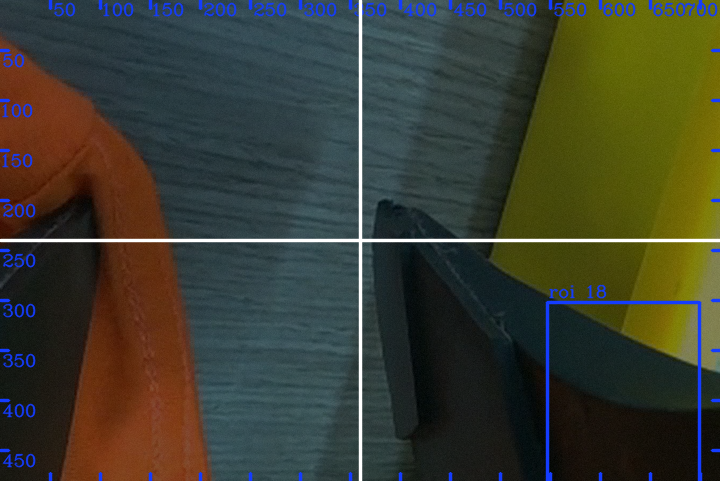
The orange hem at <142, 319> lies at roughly 15.4 centimetres from the camera.
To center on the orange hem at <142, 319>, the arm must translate left.
